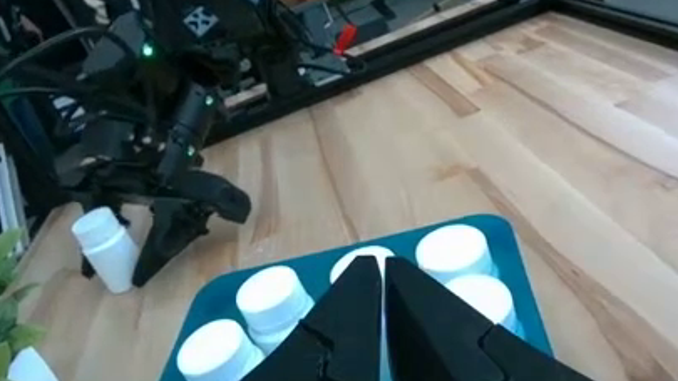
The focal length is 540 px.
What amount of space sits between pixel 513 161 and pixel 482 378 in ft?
1.352

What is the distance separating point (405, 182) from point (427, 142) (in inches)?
2.62

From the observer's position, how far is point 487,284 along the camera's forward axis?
24.0cm

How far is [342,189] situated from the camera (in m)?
0.508

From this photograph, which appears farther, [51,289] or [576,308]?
[51,289]

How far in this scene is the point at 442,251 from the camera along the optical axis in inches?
10.64

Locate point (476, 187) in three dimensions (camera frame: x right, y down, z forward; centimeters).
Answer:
(11.0, -0.2, 43.6)

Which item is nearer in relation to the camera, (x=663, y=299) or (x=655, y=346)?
(x=655, y=346)

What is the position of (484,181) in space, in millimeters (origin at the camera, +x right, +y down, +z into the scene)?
(118, -8, 441)

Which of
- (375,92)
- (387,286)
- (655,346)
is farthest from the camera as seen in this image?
(375,92)

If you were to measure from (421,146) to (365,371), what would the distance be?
0.477 meters

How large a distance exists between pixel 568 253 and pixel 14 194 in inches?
24.94

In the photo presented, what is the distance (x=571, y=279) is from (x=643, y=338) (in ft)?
0.184

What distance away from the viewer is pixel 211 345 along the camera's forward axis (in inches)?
10.64

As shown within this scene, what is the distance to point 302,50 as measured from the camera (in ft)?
2.425

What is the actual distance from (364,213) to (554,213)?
154 millimetres

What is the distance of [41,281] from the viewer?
0.559 m

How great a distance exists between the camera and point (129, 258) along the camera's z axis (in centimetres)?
48.3

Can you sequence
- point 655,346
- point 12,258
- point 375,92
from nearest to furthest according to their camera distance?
point 655,346, point 12,258, point 375,92

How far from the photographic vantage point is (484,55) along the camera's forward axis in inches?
26.10

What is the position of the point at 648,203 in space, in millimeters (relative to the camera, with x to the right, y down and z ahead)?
(203, 8, 353)

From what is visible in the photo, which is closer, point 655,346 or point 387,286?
point 387,286

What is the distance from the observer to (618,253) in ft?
1.073
